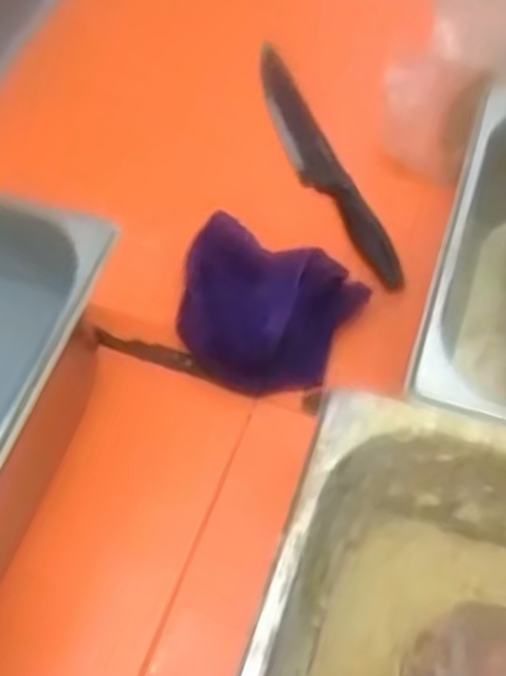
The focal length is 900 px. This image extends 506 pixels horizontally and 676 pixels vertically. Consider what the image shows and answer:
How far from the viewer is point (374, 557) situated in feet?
2.027

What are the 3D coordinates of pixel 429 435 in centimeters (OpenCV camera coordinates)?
(10.1, 5.4, 52.5)

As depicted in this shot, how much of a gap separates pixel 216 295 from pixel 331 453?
0.242m

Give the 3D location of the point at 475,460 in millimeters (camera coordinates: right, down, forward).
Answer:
(128, 69, 532)

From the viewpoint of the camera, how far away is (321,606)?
57.8 cm

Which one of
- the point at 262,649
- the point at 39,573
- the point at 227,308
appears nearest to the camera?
the point at 262,649

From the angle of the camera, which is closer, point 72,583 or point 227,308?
point 72,583

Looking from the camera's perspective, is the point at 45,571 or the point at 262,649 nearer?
the point at 262,649

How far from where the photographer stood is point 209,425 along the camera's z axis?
694 mm

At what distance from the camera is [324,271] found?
710mm

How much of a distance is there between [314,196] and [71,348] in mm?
241

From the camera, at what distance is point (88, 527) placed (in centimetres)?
66.7

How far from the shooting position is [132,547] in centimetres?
66.8

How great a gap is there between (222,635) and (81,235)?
0.286 metres

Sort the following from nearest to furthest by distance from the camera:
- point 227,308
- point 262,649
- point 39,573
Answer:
point 262,649, point 39,573, point 227,308

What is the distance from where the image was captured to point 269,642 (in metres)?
0.479

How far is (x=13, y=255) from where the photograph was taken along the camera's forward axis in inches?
28.69

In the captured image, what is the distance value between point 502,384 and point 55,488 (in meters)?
0.327

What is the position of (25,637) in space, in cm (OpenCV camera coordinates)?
(-14.4, 18.7, 64.0)

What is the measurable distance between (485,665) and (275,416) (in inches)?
9.33

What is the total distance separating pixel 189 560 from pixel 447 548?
0.588ft

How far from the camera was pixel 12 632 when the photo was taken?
2.098ft

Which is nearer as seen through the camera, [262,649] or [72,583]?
[262,649]
